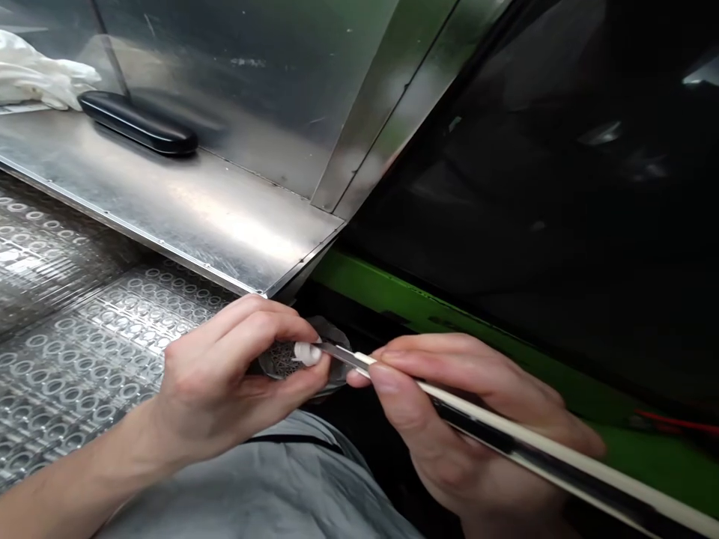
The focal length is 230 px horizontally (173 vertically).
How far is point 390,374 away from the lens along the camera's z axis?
11.1 cm

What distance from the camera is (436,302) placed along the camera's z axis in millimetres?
565

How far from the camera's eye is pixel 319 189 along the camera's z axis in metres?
0.243

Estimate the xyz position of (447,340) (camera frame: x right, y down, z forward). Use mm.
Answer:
(42, 46, 125)

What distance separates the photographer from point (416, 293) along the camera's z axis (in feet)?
1.844

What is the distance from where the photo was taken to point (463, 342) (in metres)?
0.123

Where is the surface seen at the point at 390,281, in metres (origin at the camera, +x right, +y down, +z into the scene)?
(0.065, 0.035, 0.553)

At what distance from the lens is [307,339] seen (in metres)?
0.131

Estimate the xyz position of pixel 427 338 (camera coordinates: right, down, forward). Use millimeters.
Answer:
(33, 47, 127)

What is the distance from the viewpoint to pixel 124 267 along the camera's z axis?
16.96 inches

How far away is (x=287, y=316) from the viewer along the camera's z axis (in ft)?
0.385

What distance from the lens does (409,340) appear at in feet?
0.425

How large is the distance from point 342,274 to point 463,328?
1.144 feet
